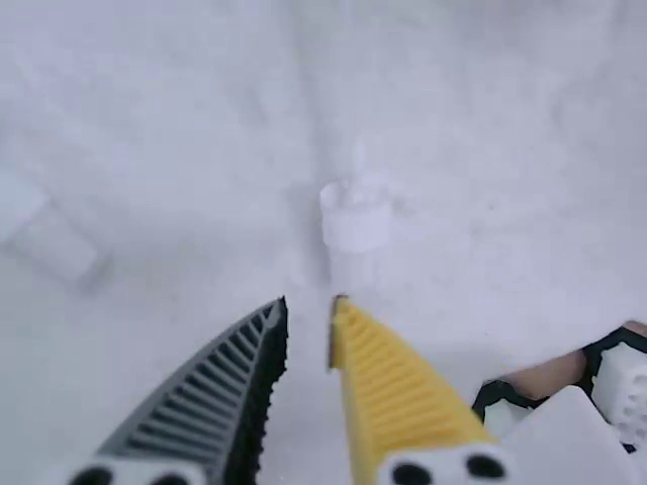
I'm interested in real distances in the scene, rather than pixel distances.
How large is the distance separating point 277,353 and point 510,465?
6.0 centimetres

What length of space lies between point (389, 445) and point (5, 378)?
17.9 centimetres

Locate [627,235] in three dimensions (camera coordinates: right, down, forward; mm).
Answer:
(115, -3, 176)

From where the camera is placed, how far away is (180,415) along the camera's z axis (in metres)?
0.087

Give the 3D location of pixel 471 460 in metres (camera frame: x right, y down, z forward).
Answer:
(0.025, 0.037, 0.078)

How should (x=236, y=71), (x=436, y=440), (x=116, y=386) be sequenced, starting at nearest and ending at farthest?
(x=436, y=440)
(x=236, y=71)
(x=116, y=386)

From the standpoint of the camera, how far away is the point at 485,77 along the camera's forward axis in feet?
0.479

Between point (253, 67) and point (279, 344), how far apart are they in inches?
3.32

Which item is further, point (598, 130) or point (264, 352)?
point (598, 130)

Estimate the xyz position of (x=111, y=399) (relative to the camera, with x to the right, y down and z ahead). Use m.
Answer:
(-0.092, 0.067, 0.197)

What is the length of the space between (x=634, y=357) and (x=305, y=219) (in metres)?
0.148

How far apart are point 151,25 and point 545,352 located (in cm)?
19.4

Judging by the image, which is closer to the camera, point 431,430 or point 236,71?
point 431,430

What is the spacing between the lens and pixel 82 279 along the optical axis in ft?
0.557

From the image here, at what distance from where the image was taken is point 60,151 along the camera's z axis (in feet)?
0.488

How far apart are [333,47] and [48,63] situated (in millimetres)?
86

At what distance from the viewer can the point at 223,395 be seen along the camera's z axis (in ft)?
0.304

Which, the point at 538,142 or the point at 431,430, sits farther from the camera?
the point at 538,142

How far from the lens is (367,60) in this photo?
141 millimetres

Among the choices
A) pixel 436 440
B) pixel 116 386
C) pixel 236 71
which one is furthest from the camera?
pixel 116 386

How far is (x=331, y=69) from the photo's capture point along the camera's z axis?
14.2 centimetres

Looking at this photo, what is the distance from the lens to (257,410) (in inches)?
3.85

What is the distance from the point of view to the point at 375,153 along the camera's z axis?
0.155 m
